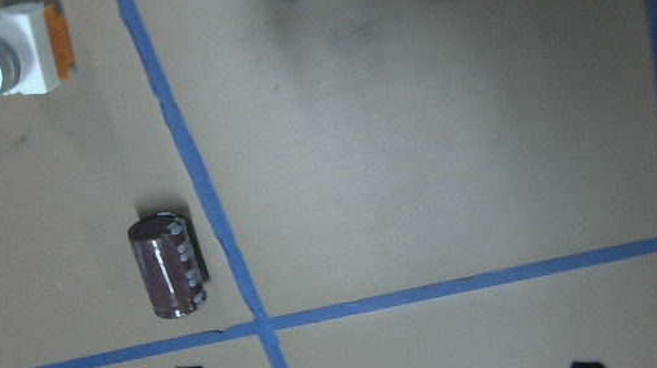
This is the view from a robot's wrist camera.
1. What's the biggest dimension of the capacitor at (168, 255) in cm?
5.6cm
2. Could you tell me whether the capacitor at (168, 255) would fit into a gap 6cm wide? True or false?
True
